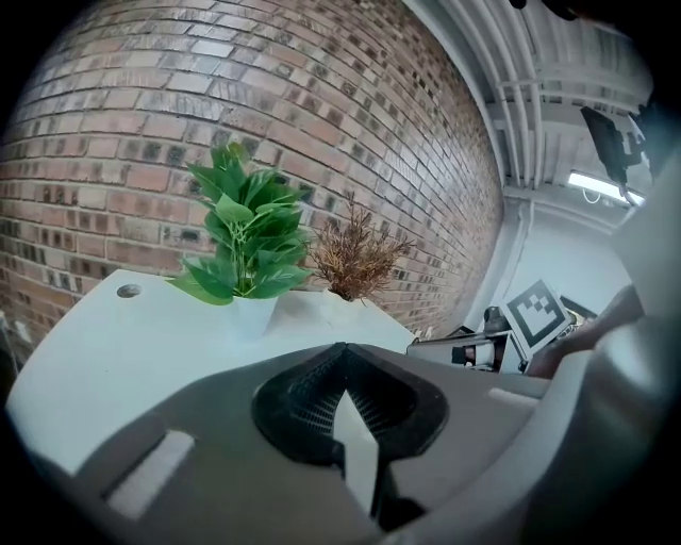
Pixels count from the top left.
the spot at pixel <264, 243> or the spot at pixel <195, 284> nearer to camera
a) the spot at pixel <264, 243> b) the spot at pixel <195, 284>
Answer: b) the spot at pixel <195, 284>
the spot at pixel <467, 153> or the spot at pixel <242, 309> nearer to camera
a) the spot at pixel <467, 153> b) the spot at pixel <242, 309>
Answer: b) the spot at pixel <242, 309>
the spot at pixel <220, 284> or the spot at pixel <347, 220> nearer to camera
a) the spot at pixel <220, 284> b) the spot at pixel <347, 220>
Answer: a) the spot at pixel <220, 284>
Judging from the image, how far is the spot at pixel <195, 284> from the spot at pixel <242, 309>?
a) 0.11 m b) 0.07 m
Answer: b) 0.07 m
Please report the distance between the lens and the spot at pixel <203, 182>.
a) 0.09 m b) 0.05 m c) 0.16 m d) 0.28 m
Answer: c) 0.16 m
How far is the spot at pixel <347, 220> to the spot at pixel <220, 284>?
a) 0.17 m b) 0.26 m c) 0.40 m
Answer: c) 0.40 m
